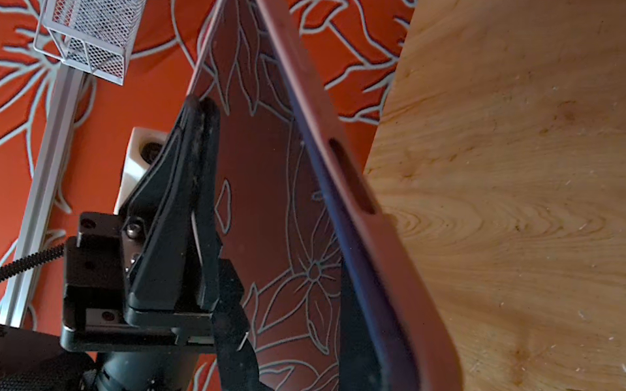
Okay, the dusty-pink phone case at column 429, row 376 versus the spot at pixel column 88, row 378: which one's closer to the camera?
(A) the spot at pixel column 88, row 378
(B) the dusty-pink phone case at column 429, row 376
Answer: B
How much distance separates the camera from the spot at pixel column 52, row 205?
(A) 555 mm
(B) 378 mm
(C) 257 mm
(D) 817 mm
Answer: A
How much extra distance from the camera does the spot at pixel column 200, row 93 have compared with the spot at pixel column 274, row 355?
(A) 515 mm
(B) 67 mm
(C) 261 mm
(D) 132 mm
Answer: B
